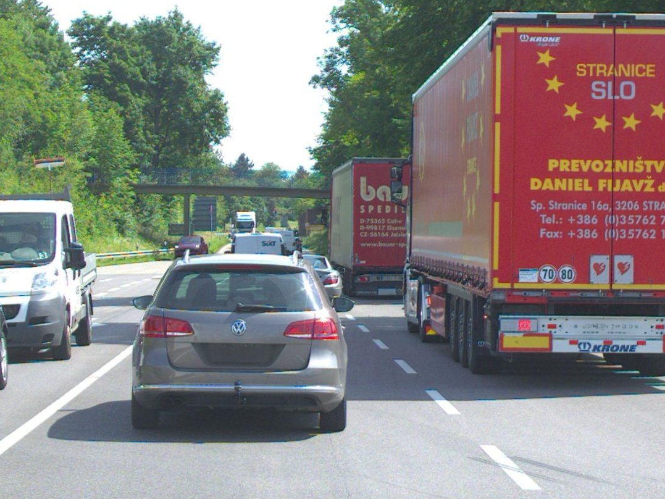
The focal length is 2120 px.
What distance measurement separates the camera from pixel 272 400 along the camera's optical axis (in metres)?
16.0

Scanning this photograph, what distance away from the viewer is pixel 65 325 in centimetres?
2731

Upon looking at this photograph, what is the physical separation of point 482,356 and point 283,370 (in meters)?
10.8

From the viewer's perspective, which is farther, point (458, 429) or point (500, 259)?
point (500, 259)

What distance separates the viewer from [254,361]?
1618 centimetres

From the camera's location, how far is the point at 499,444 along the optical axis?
1667 centimetres

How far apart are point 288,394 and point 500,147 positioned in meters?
8.14

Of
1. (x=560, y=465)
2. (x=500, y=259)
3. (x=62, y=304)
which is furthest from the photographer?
(x=62, y=304)

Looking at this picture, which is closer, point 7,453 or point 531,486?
point 531,486

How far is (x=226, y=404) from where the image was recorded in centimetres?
1615

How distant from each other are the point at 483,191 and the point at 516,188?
4201 mm

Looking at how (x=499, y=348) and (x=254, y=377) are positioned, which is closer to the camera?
(x=254, y=377)

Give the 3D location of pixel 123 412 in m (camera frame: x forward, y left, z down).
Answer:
(19.32, 1.91, 1.48)

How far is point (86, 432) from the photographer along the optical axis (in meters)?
17.2

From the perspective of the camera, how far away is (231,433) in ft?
56.9

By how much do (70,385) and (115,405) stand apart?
8.80ft

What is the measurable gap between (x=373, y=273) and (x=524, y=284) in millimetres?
36624

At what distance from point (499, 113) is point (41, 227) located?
27.4 feet

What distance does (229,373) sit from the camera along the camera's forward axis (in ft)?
52.8

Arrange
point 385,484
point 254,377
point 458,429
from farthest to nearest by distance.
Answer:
point 458,429
point 254,377
point 385,484

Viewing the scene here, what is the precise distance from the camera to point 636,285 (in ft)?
71.8

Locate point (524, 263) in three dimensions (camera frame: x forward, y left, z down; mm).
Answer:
(21667, -1966, 141)

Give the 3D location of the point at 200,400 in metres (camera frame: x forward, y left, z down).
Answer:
(16.05, 1.00, 1.14)
